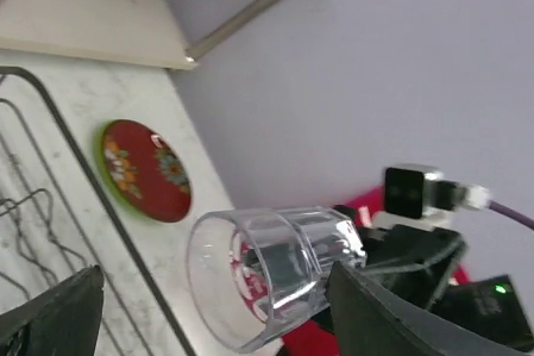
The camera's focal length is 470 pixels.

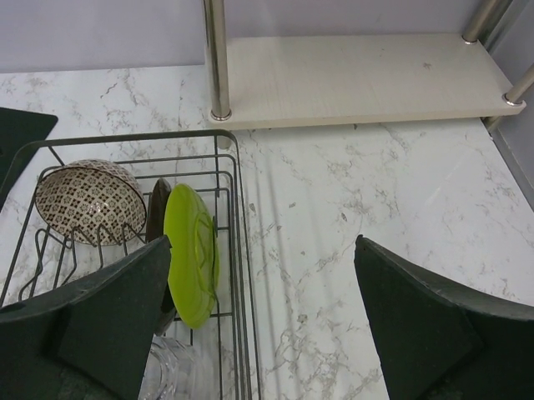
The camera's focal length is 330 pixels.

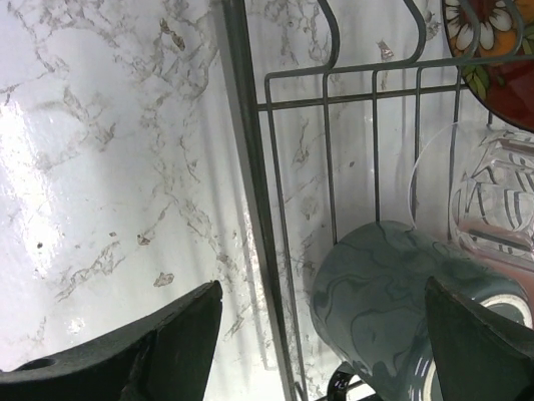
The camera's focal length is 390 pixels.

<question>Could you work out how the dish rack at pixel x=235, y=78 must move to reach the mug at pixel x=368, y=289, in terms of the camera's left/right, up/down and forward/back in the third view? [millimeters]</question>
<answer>right: 65 mm, then down: 104 mm, then back: 12 mm</answer>
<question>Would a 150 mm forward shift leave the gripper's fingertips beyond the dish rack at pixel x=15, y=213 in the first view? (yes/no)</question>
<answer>no</answer>
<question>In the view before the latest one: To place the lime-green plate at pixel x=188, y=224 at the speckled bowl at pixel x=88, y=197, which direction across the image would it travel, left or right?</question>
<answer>left</answer>
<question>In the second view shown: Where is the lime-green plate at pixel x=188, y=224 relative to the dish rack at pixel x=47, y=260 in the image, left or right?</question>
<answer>right</answer>
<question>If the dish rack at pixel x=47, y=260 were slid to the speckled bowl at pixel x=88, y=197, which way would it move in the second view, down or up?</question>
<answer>up</answer>
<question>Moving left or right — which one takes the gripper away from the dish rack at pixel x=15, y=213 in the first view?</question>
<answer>right</answer>
